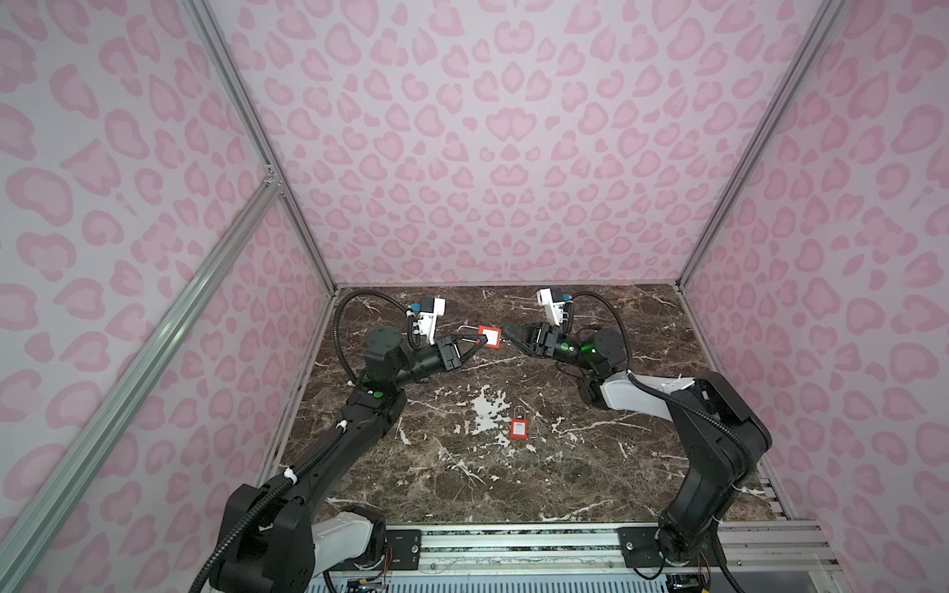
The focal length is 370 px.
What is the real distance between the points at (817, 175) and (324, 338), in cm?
127.0
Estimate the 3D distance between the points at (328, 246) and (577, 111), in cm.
80.5
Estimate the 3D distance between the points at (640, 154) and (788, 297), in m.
0.48
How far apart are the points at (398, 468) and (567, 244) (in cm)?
79.1
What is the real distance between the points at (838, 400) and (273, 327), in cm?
129.4
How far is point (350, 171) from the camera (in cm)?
96.4
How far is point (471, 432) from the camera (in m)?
0.91
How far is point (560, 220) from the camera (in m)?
1.09
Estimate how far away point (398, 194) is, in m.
1.02
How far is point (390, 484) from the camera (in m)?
0.84
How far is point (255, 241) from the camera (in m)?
0.90
